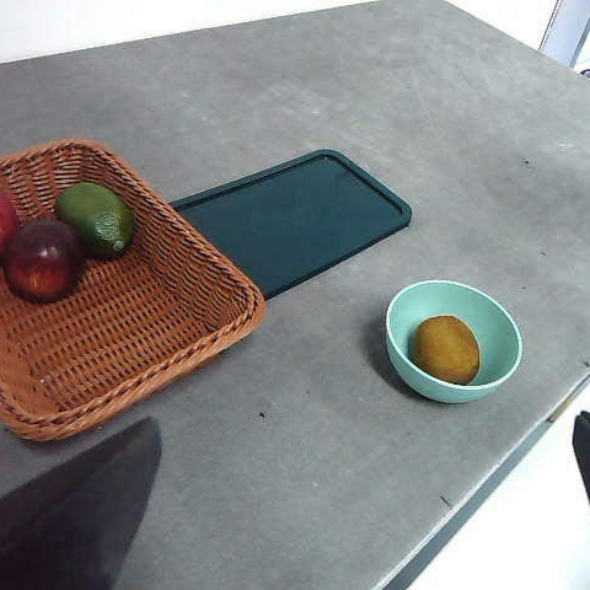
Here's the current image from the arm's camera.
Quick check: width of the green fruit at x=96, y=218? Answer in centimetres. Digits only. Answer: 4.7
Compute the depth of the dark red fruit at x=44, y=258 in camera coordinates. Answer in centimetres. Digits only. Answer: 44.2
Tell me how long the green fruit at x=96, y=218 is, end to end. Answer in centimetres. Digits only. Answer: 7.3
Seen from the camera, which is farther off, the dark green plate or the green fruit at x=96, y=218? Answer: dark green plate
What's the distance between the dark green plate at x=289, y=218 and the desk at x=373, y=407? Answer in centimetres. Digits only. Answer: 24.9
